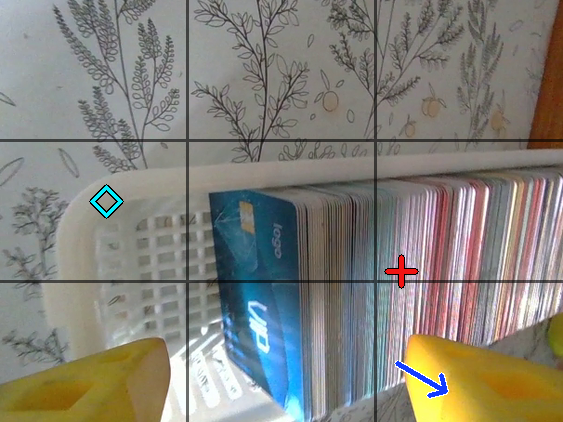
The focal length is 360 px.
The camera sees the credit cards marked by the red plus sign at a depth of 13.4cm.
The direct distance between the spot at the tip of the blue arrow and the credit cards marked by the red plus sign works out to 6.5cm.
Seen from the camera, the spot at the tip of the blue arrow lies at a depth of 7.1cm.
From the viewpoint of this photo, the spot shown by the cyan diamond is 9.7cm away.
